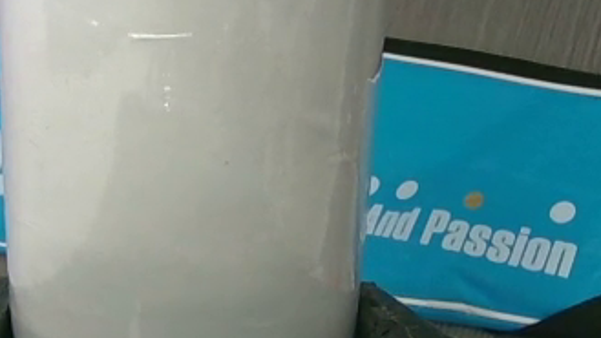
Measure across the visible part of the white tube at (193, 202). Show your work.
Real size ~ 5.4 cm
Opposite edges: (10, 202), (360, 202)
Size in the image = 360 - 10 = 350 px
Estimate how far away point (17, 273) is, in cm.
11.5
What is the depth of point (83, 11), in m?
0.096
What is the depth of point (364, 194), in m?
0.116
